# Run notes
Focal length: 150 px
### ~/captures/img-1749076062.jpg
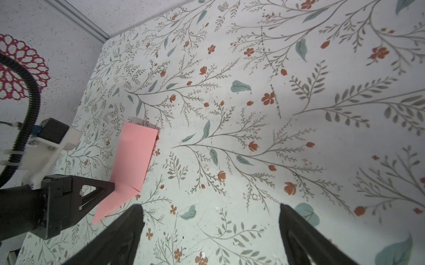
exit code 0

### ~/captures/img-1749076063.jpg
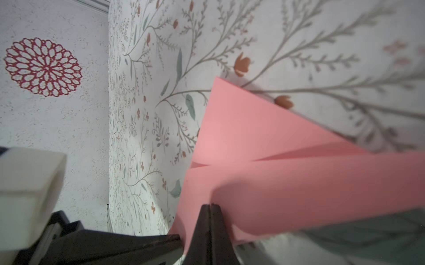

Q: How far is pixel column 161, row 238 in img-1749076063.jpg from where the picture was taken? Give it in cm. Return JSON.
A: {"result_cm": 12.3}
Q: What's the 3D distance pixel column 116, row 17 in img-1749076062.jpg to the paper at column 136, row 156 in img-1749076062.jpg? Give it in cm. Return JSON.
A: {"result_cm": 48.4}
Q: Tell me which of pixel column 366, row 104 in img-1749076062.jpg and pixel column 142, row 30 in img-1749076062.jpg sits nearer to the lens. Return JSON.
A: {"result": "pixel column 366, row 104 in img-1749076062.jpg"}
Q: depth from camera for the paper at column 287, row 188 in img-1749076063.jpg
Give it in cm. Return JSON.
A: {"result_cm": 6.2}
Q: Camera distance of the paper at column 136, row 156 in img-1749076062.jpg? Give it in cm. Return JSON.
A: {"result_cm": 28.4}
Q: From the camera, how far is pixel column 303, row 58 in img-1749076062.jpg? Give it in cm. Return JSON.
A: {"result_cm": 18.1}
